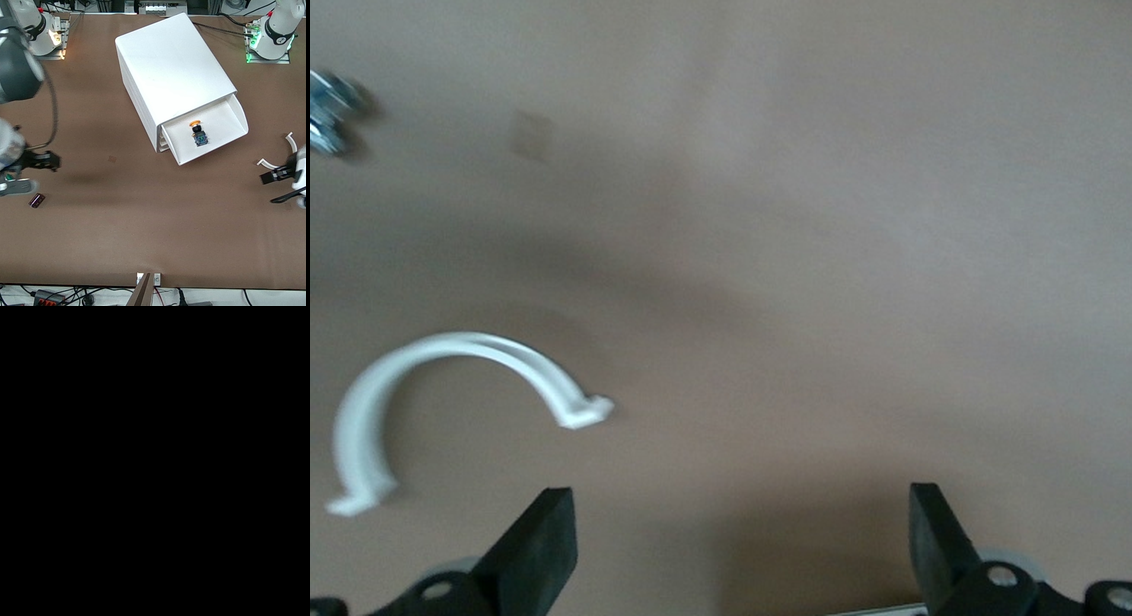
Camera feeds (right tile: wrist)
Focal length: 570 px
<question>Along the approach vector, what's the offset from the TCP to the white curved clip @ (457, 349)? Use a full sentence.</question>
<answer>Projected onto the approach axis, the distance from the fingertips to the white curved clip @ (457, 349) comes to 9.0 inches.</answer>
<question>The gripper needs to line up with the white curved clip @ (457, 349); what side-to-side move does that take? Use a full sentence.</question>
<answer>The sideways correction needed to align the end effector with the white curved clip @ (457, 349) is 8.5 inches to the left.</answer>
